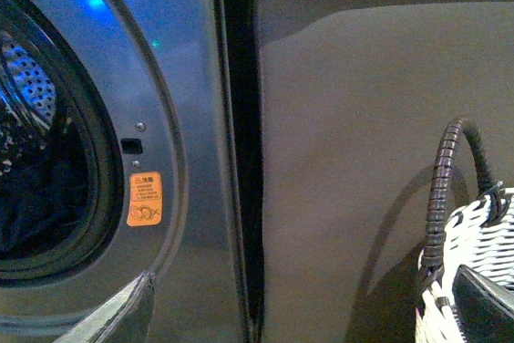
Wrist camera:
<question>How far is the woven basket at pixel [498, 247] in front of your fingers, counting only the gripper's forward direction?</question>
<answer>~19.7 centimetres.</answer>
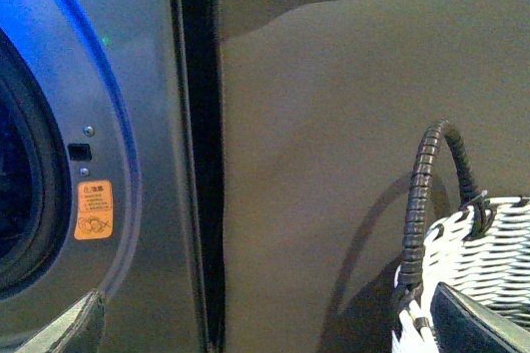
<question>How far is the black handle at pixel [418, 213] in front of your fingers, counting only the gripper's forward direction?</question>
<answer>~10.5 centimetres.</answer>
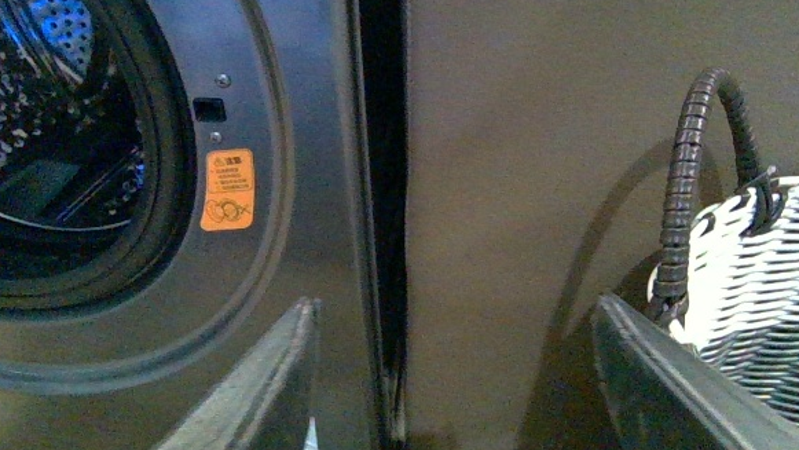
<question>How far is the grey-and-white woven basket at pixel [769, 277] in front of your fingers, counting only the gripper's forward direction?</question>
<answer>~19.4 centimetres.</answer>
